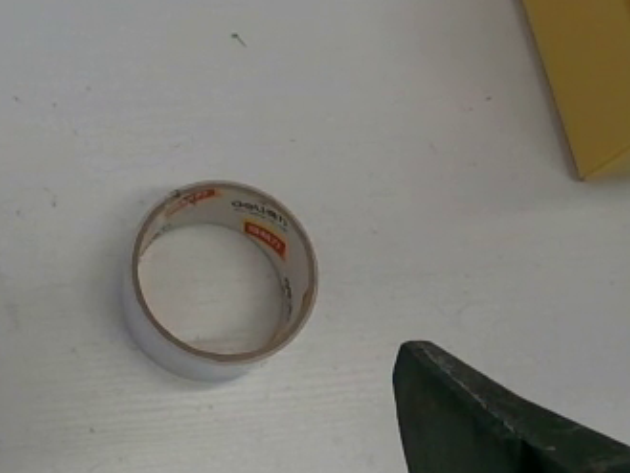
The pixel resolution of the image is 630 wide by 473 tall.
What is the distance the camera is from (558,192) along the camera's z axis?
451 mm

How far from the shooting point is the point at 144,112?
15.32 inches

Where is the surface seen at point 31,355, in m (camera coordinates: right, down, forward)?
(-0.130, 0.054, 0.329)

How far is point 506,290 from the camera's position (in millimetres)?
418

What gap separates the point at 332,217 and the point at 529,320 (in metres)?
0.119

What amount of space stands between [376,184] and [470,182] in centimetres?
5.6

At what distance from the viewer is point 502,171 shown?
44.4cm

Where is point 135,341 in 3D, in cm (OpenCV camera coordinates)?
(-8.5, 5.0, 34.6)

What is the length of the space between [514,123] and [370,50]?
94mm

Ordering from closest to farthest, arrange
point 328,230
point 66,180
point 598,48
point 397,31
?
1. point 66,180
2. point 328,230
3. point 598,48
4. point 397,31

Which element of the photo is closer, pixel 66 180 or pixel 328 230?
pixel 66 180

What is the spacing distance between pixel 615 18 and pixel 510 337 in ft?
0.568

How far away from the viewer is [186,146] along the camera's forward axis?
0.390 metres

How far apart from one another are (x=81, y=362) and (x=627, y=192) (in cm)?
32.6

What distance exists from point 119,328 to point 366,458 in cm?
13.4

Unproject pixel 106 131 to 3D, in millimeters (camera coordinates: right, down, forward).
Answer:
(-107, -54, 379)

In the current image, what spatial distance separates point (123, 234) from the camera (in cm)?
36.3

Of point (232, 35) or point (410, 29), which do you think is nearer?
point (232, 35)

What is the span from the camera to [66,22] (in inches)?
15.48

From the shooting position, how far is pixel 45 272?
34.4cm

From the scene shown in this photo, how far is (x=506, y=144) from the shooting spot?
17.76 inches

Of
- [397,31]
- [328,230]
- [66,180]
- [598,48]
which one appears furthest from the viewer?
[397,31]

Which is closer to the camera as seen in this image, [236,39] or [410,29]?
[236,39]
